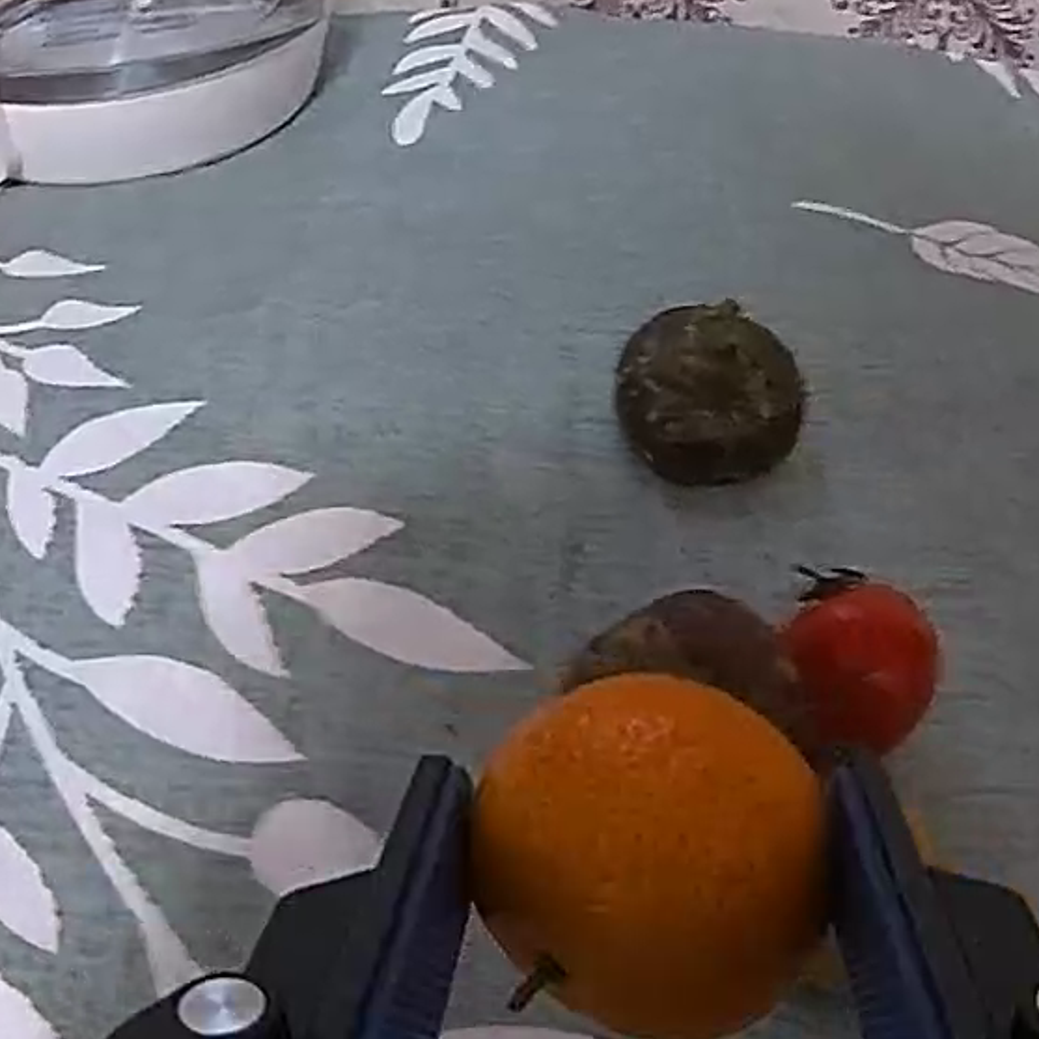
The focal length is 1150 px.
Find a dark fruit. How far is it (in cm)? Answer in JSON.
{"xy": [709, 398], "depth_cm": 23.6}
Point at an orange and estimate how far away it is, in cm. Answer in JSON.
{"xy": [648, 844], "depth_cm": 10.5}
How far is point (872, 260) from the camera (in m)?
0.327
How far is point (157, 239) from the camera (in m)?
0.301
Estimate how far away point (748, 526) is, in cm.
23.6
